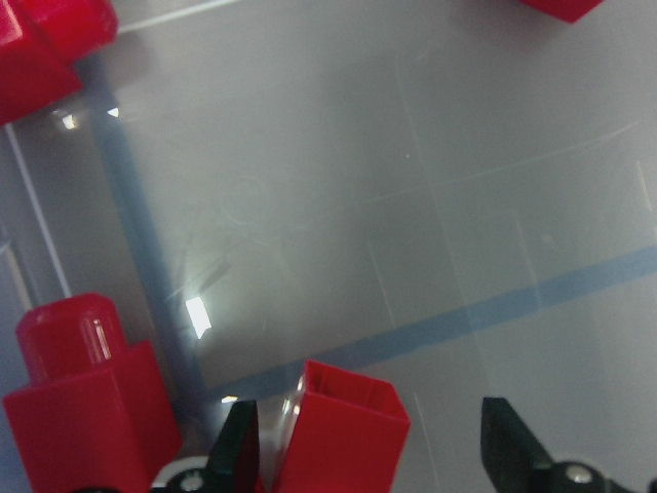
Query: Depth to the spot at (182, 301), please.
Result: 16.0 centimetres
Query: Report the depth value at the spot at (288, 178).
Result: 16.2 centimetres
Query: Which of the spot at (232, 152) and the spot at (65, 33) is at the front, depth-wise?
Result: the spot at (65, 33)
Query: Say how far the spot at (65, 33) is from the spot at (232, 152).
Result: 5.6 centimetres
Query: Has the spot at (536, 223) got more than 9 centimetres of space between it and the camera?
Result: yes
